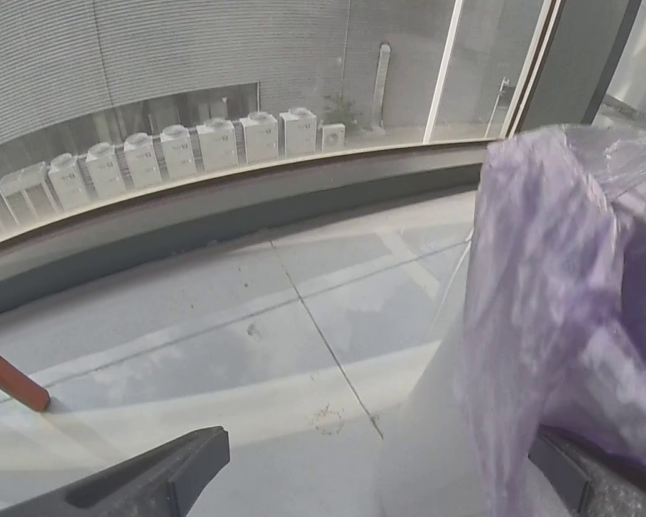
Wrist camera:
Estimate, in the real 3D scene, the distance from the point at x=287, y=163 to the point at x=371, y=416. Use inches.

A straight line from the point at x=287, y=163 to the point at x=371, y=416 would be 15.3 in long.

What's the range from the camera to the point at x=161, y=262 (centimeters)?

The point at x=161, y=262 sits 41.2 cm from the camera.

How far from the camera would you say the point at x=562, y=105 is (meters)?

From where the picture was taken, the point at x=562, y=105 is about 0.544 m away.

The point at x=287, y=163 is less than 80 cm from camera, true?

Yes.

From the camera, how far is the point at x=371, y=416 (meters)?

The point at x=371, y=416 has a depth from the camera of 0.287 m.

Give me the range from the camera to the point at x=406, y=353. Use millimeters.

The range from the camera to the point at x=406, y=353 is 340 mm.

